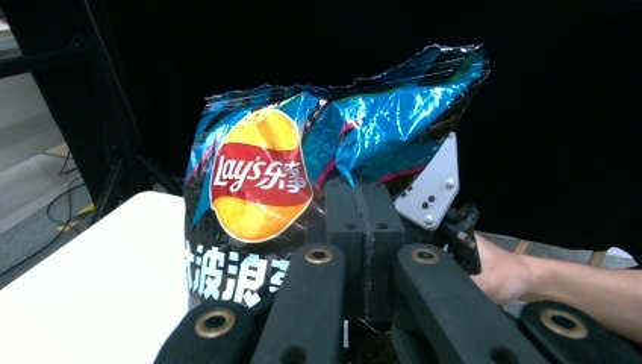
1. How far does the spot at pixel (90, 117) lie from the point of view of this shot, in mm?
About 1216 mm.
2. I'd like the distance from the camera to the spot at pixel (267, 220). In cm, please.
The depth is 12.7 cm.
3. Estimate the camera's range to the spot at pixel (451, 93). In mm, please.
It's 119 mm away.
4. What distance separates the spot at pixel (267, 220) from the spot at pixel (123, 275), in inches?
Estimated: 15.0 in.
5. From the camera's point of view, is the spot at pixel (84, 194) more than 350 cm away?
No
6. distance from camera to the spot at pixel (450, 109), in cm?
12.0 cm from the camera.
